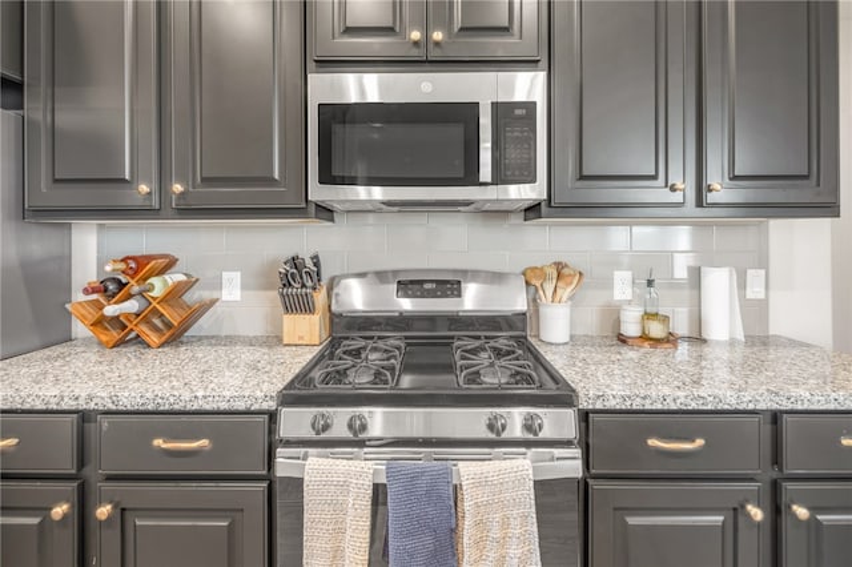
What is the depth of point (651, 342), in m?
1.70
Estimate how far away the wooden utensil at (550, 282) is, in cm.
180.2
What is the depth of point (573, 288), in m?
1.81
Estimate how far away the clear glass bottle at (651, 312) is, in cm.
172.6
